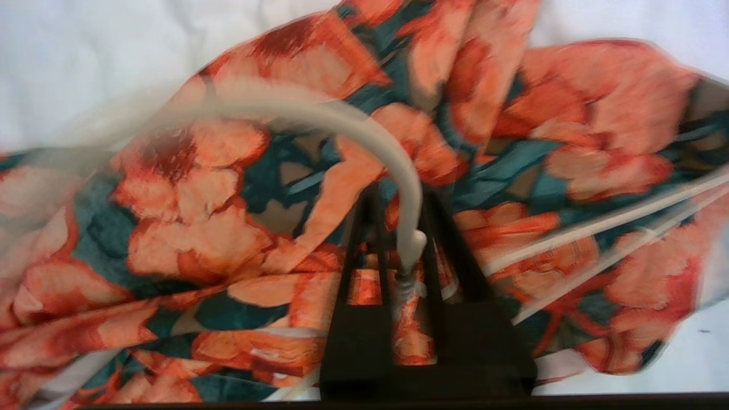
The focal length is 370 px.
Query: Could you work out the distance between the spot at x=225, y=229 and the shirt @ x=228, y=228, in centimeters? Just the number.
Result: 0.2
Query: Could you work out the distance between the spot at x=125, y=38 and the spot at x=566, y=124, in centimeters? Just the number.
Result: 29.2
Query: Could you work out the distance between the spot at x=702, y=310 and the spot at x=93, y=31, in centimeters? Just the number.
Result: 48.4
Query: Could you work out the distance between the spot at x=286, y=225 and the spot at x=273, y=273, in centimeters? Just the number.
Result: 3.1
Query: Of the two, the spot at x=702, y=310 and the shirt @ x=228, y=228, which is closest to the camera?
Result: shirt @ x=228, y=228
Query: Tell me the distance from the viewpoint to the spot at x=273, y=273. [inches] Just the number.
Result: 8.9
